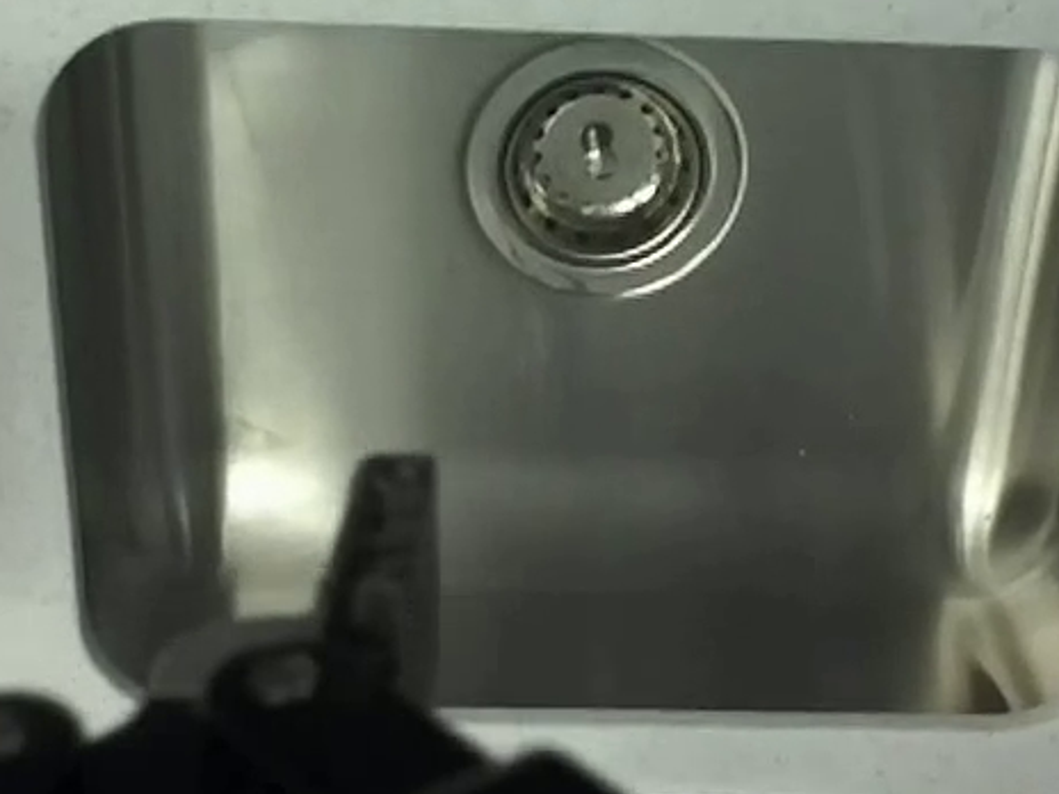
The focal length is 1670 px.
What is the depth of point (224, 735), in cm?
11.0
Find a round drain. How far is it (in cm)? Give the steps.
Pixel: (605, 138)
Opposite edges: (466, 167), (740, 167)
Size in pixels = 740 - 466 = 274 px
Real size ~ 11.5 cm
Depth = focal length * real size / size in pixels = 1670 * 11.5 / 274 = 70.1 cm
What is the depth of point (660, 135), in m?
0.703
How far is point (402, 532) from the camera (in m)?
0.140
